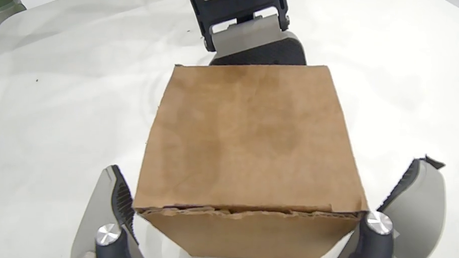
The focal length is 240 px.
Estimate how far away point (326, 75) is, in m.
0.11
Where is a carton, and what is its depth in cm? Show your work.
Position in the image: (246, 137)
Opposite edges: (142, 162), (356, 164)
Apparent size = √((356 - 142)² + (164 - 162)²) = 214 px
Actual size ≈ 7.8 cm
Depth = focal length · actual size / apparent size = 240 · 7.8 / 214 = 8.7 cm
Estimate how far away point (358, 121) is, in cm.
20.3
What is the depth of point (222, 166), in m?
0.09
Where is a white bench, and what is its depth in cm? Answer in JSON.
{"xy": [443, 71], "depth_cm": 23.3}
